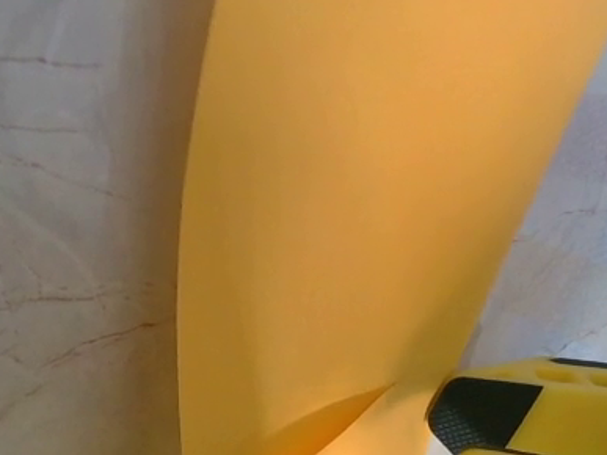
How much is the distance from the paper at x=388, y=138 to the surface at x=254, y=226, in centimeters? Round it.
3 cm.
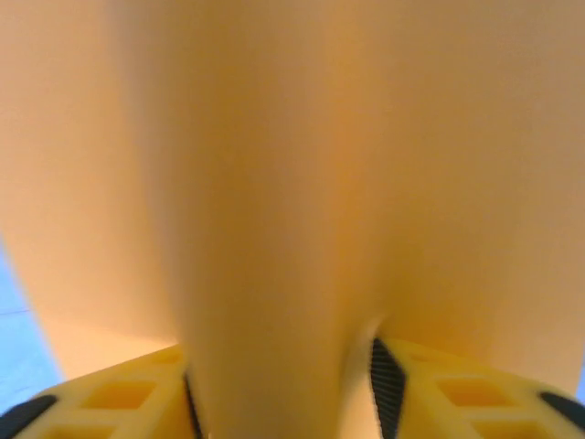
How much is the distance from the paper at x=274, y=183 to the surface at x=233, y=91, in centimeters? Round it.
2 cm.
